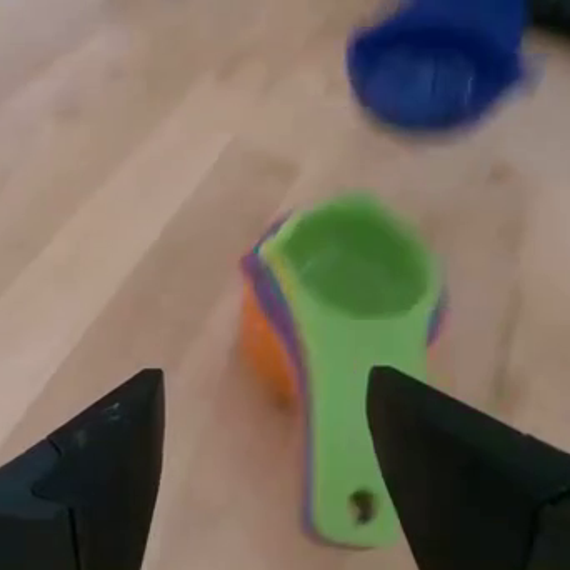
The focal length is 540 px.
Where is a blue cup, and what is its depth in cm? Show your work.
Pixel: (434, 64)
Endpoints: (347, 65), (522, 65)
Apparent size = 522 - 347 = 175 px
Real size ≈ 5.5 cm
Depth = focal length × real size / apparent size = 540 × 5.5 / 175 = 17.0 cm
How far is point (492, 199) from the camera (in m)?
0.347
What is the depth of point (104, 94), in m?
0.367
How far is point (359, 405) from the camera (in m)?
0.189
